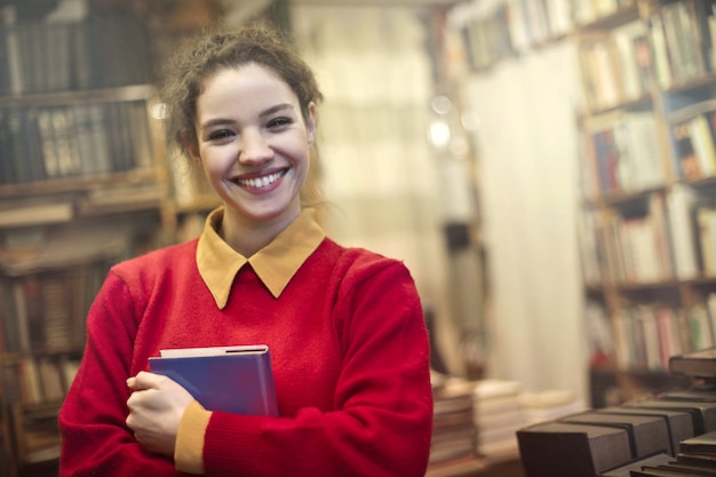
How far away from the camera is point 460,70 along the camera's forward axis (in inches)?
165

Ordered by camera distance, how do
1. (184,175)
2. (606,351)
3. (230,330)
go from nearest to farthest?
(230,330) → (184,175) → (606,351)

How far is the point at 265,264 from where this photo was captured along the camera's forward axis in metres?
1.25

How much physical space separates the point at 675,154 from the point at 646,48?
44 cm

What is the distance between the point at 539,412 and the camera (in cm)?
231

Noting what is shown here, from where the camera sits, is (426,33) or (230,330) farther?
(426,33)

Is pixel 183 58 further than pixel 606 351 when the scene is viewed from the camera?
No

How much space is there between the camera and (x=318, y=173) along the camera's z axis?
338 cm

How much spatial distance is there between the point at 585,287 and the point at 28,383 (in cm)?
222

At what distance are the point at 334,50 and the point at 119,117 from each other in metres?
1.34

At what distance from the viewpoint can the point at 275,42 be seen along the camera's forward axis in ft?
4.26

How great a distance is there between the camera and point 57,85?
2898mm

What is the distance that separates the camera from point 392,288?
118 centimetres

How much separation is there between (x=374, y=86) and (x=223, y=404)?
10.2 ft

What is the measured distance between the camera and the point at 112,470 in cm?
114

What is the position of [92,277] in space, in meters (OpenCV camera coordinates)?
(-0.93, 0.14, 2.89)

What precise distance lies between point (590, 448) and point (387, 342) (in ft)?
1.33

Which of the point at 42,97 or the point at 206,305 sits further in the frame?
the point at 42,97

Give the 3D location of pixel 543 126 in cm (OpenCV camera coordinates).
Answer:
(82, -49, 362)

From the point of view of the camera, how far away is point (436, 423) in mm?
2146

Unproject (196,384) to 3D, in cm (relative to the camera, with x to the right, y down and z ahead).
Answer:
(-22, 20, 113)

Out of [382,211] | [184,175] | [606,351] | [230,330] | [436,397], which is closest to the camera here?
[230,330]

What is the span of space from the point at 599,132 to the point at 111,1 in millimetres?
1954
